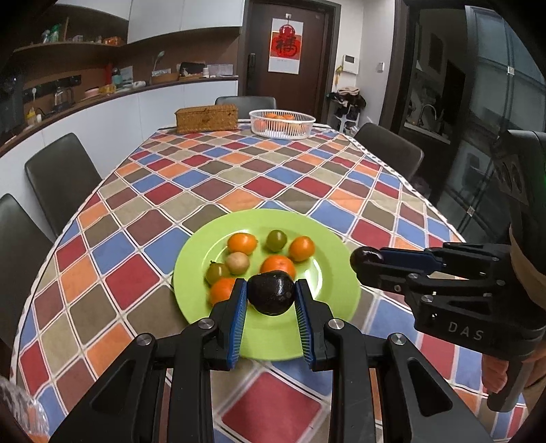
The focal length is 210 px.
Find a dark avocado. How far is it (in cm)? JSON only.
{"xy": [270, 291], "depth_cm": 10.8}
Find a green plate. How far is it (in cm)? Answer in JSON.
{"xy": [268, 337], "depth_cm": 17.6}
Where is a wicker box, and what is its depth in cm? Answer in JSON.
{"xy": [218, 117], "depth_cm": 71.0}
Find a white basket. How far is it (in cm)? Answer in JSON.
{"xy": [298, 128], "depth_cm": 68.9}
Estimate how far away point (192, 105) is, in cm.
144.7
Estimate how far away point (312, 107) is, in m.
2.03
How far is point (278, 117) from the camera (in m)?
0.74
